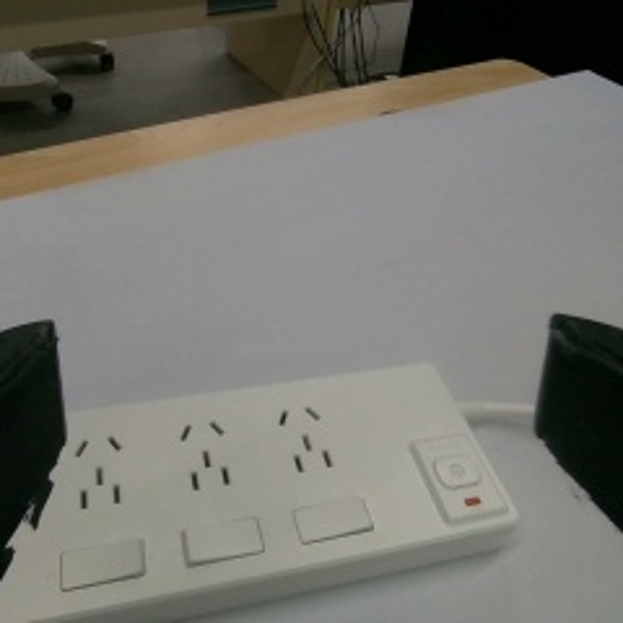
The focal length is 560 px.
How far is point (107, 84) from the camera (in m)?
1.840
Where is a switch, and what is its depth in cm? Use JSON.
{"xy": [102, 564], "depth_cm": 20.0}
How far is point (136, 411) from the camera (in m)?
0.249
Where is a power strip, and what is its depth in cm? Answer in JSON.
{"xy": [242, 497], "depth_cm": 22.3}
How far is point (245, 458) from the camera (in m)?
0.235
